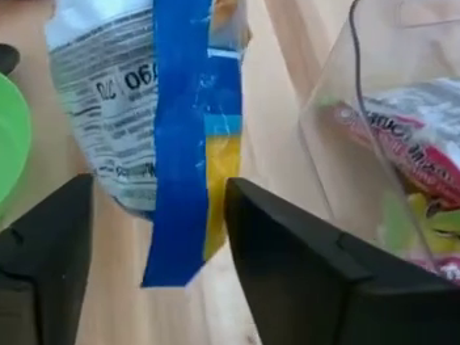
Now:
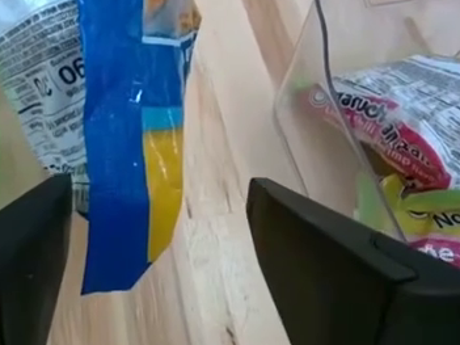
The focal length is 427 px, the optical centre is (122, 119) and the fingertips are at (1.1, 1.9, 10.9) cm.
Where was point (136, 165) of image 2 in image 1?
[198, 166]
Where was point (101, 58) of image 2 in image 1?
[172, 65]
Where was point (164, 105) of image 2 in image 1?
[224, 113]
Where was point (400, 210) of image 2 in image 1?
[426, 229]
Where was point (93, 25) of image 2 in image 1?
[167, 35]
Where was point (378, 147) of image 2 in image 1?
[403, 166]
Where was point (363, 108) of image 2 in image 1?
[389, 126]
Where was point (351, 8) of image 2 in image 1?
[381, 29]
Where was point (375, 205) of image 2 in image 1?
[402, 222]
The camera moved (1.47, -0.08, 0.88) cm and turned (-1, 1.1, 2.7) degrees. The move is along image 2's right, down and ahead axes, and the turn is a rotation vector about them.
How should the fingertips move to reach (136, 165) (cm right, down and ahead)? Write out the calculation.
In image 1: (198, 166)
Lens distortion: small
Without the rotation = (198, 166) rotated by (1, -1.1, -2.7) degrees = (191, 155)
Parallax in x = 191 - 136 = 55 px
Pixels from centre = 191 - 122 = 69 px
Depth = (focal length × move right - pixels from centre × move ahead) / parallax = (427 × 1.47 - 69 × 0.88) / 55 = (627.69 - 60.72) / 55 = 566.97 / 55 = 10.3 cm
Right of the camera = (x - centre x) × depth / focal length = (136 - 122) × 10.3 / 427 = 0.3 cm
Down from the camera = (y - centre y) × depth / focal length = (165 - 119) × 10.3 / 427 = 1.1 cm
From the fingertips = (right, down, depth) - fingertips = (0.3, 1.1, 10.3) - (1.1, 1.9, 10.9) = (-0.8, -0.8, -0.6) cm
Would closing now pinch that exact spot? yes
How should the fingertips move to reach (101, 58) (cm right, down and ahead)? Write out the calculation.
In image 1: (172, 65)
Lens distortion: small
Without the rotation = (172, 65) rotated by (1, -1.1, -2.7) degrees = (161, 55)
Parallax in x = 161 - 101 = 60 px
Pixels from centre = 161 - 122 = 39 px
Depth = (focal length × move right - pixels from centre × move ahead) / parallax = (427 × 1.47 - 39 × 0.88) / 60 = (627.69 - 34.32) / 60 = 593.37 / 60 = 9.9 cm
Right of the camera = (x - centre x) × depth / focal length = (101 - 122) × 9.9 / 427 = -0.5 cm
Down from the camera = (y - centre y) × depth / focal length = (58 - 119) × 9.9 / 427 = -1.4 cm
From the fingertips = (right, down, depth) - fingertips = (-0.5, -1.4, 9.9) - (1.1, 1.9, 10.9) = (-1.6, -3.3, -1.0) cm
Would closing now pinch that exact spot? no
